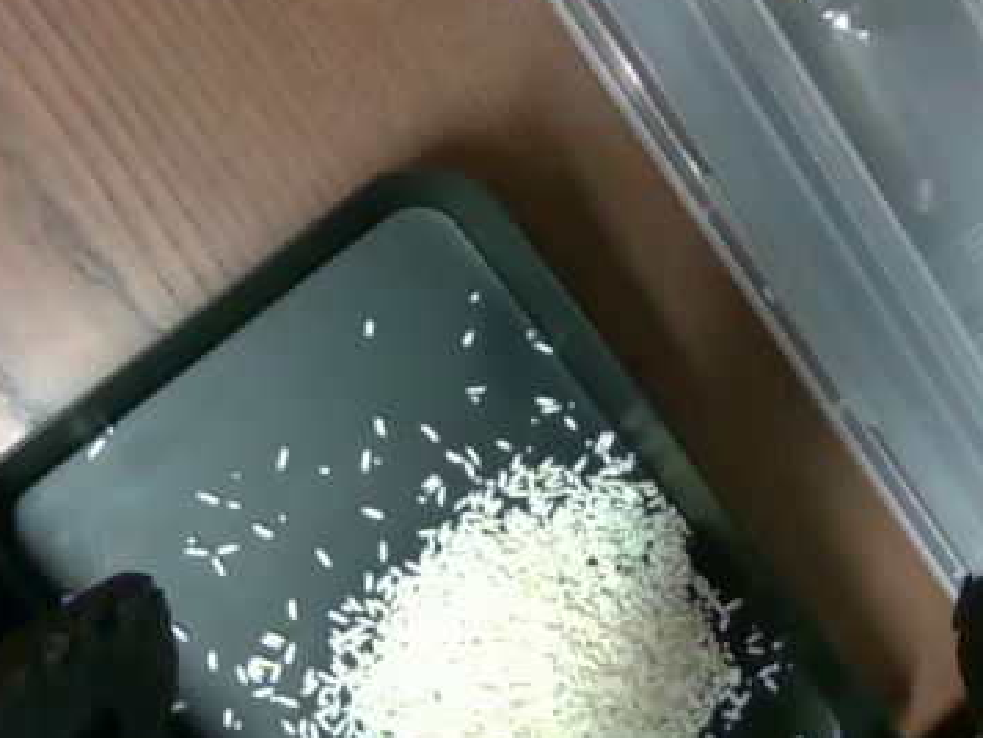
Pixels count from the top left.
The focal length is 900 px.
- How far would the fingers have to move in a straight line to touch the black tray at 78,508?
- 22.0 cm
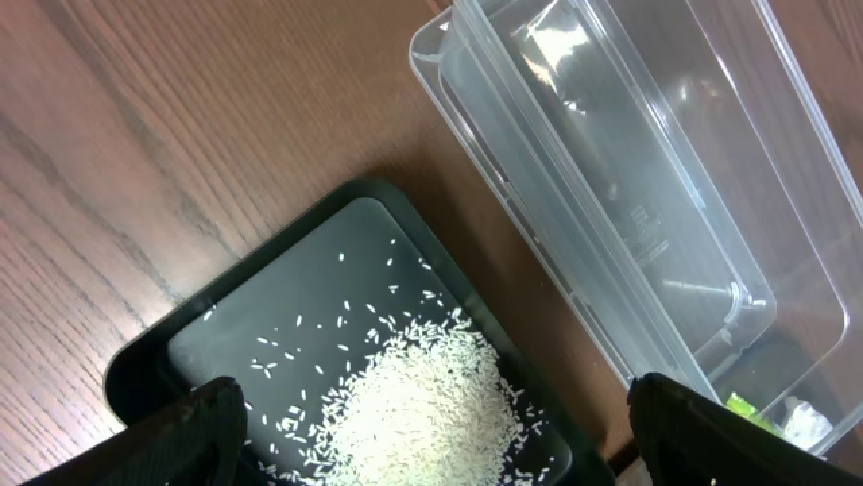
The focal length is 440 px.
- How far would the fingers have to move in a straight line to touch the black tray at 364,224?
- 19.3 cm
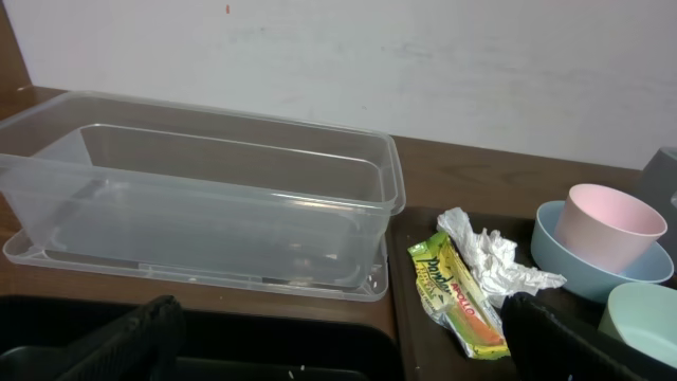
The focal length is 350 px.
- How far would the fingers have to move in a straight line to touch the snack wrapper at 457,306?
- 23.7 cm
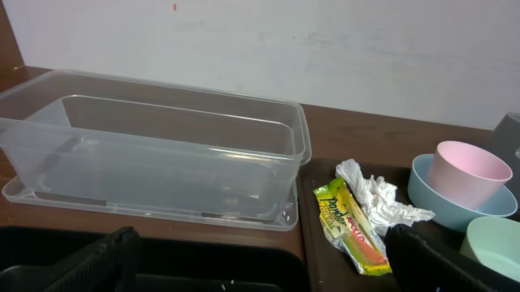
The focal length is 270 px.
- How far would the fingers have to move in a straight line to touch the small light-blue bowl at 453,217?
- 31.9 cm
